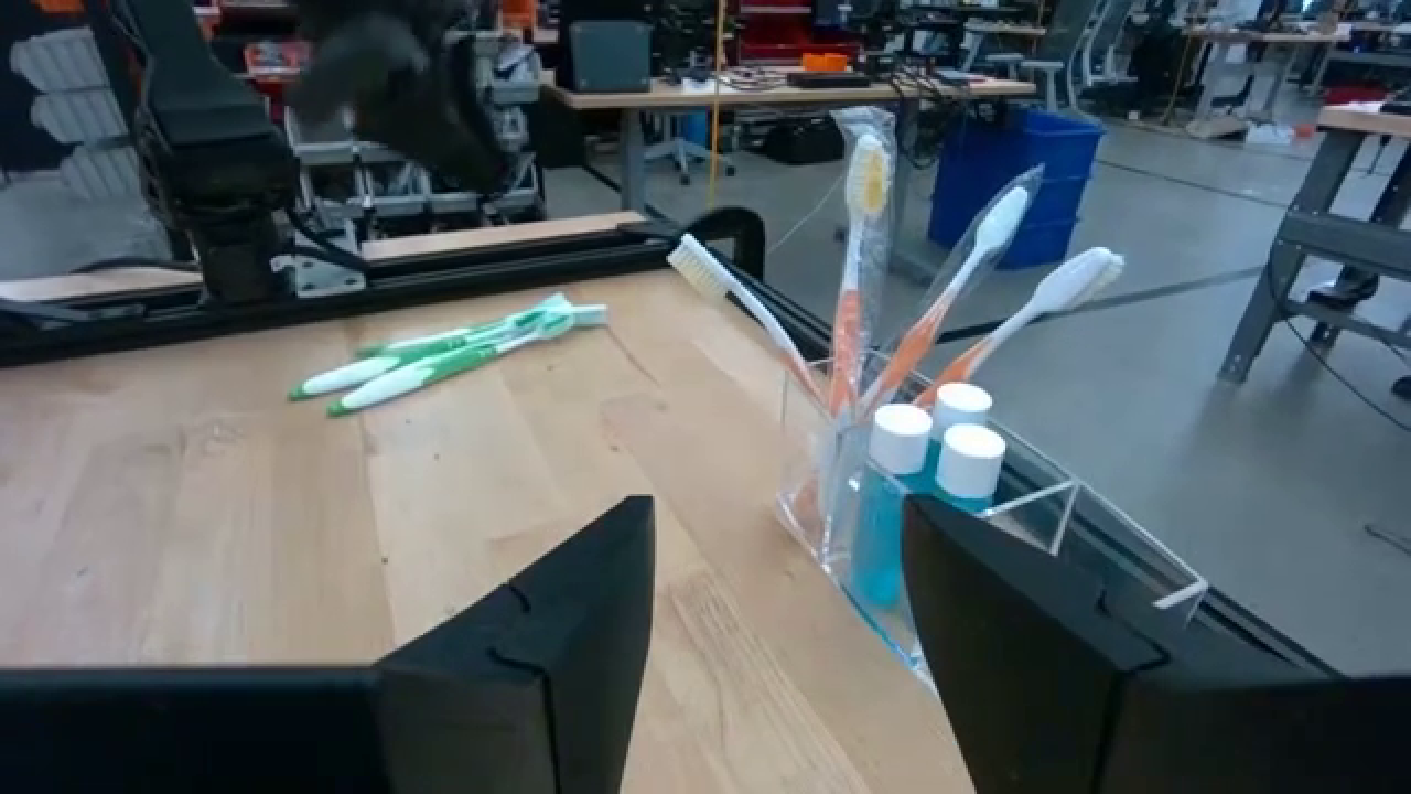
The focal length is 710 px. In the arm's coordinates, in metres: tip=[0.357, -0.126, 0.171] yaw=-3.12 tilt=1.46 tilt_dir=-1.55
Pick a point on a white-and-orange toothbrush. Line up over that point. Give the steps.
White-and-orange toothbrush: at (869, 168)
Where the gripper would land: below the image
Error right in the image ≈ 0.056 m
Error up in the image ≈ 0.219 m
Image right, in the arm's axes = (cos(yaw), sin(yaw)) = (cos(-3.12), sin(-3.12)) = (-1.000, -0.022)
Image up, in the arm's axes = (-sin(yaw), cos(yaw)) = (0.022, -1.000)
Move = error right × image right + error up × image up = 0.056 × (-1.000, -0.022) + 0.219 × (0.022, -1.000) = (-0.051, -0.220) m
Goal = tip + move = (0.357, -0.126) + (-0.051, -0.220) = (0.306, -0.346) m
Distance to move = √((-0.051)² + (-0.220)²) = 0.226 m
Already lined up (within 0.02 m)? 0.226 ≥ 0.02, so no
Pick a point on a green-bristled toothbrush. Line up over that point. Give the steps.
Green-bristled toothbrush: at (428, 371)
Where the gripper would land: below the image
Error right in the image ≈ -0.203 m
Error up in the image ≈ 0.347 m
Image right, in the arm's axes = (cos(yaw), sin(yaw)) = (cos(-3.12), sin(-3.12)) = (-1.000, -0.022)
Image up, in the arm's axes = (-sin(yaw), cos(yaw)) = (0.022, -1.000)
Move = error right × image right + error up × image up = -0.203 × (-1.000, -0.022) + 0.347 × (0.022, -1.000) = (0.211, -0.343) m
Goal = tip + move = (0.357, -0.126) + (0.211, -0.343) = (0.568, -0.469) m
Distance to move = √(0.211² + (-0.343)²) = 0.403 m
Already lined up (within 0.02 m)? 0.403 ≥ 0.02, so no
